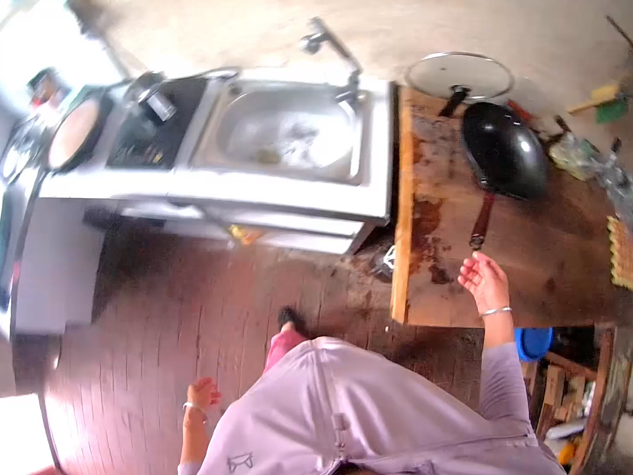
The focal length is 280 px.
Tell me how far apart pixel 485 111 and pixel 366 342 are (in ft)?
3.74

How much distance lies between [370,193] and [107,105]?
1.03 meters

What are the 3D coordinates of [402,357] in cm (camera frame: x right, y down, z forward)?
(44.4, 62.5, 128.4)

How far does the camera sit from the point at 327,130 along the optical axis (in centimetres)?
83.6

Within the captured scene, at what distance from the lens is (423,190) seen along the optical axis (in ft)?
2.28

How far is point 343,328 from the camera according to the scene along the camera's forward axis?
4.165ft

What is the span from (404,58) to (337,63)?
0.23 metres

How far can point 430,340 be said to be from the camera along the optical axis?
124.7 cm

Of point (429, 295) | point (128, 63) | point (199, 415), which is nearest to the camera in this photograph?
point (199, 415)

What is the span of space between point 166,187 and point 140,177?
105 millimetres

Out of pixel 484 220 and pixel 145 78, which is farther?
pixel 145 78

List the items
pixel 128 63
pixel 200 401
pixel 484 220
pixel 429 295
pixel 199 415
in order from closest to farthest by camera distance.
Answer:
pixel 199 415, pixel 200 401, pixel 484 220, pixel 429 295, pixel 128 63

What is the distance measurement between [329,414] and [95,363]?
1.95 m

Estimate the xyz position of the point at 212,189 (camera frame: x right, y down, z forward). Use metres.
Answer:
(-0.286, -0.132, 0.714)

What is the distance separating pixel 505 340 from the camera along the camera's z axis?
0.34 meters

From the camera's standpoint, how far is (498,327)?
35.8 centimetres

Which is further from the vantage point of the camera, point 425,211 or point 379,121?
point 379,121

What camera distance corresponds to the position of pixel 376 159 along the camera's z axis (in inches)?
28.53

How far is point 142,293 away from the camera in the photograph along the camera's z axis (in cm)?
133.3

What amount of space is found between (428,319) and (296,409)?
0.48m

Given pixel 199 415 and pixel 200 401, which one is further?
pixel 200 401

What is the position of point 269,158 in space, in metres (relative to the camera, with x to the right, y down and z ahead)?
(-0.147, -0.244, 0.825)

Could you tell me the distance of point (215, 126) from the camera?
0.76m
